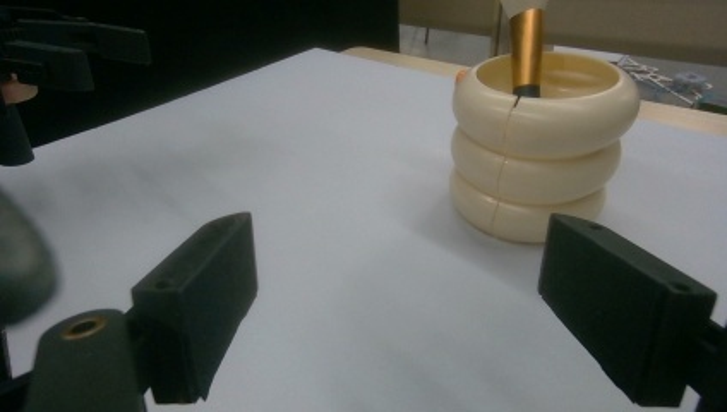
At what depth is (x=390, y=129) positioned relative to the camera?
0.399 meters

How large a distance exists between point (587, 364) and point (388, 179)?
19.7 cm

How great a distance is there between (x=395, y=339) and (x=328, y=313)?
4.4 cm

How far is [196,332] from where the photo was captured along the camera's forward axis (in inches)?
2.71

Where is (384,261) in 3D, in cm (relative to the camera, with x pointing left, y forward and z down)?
(-1.5, 25.3, 3.8)

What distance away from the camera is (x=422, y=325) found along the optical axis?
21.3 centimetres

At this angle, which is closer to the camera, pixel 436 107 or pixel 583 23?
pixel 436 107

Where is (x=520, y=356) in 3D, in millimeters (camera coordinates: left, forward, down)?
(-82, 193, 78)

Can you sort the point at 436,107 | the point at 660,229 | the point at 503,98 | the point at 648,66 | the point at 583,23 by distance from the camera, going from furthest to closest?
the point at 648,66 > the point at 583,23 > the point at 436,107 > the point at 660,229 > the point at 503,98

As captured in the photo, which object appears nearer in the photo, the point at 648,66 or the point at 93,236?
the point at 93,236

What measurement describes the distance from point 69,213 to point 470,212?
0.349 m

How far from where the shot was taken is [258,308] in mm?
234

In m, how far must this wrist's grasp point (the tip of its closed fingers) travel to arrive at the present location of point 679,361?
0.071

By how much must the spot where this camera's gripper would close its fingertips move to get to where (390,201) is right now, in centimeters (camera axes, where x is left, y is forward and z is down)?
(-1.3, 19.1, -1.0)

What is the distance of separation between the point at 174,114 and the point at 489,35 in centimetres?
164.0

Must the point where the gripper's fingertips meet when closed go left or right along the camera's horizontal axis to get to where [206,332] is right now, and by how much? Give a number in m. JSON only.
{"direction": "left", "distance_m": 0.039}

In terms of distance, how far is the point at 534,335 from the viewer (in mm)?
200

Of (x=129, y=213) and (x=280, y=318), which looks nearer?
(x=280, y=318)

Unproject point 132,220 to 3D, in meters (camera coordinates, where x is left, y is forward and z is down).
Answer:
(0.198, 0.318, 0.013)

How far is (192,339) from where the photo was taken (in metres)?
0.068

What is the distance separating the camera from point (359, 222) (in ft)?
0.943

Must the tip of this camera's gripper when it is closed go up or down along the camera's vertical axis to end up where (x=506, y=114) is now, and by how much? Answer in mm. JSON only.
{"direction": "up", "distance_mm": 55}

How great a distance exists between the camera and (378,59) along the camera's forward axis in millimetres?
640

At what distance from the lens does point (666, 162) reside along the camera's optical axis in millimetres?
306

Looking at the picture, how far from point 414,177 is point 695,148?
0.796 feet

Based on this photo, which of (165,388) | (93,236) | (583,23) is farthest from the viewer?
(583,23)
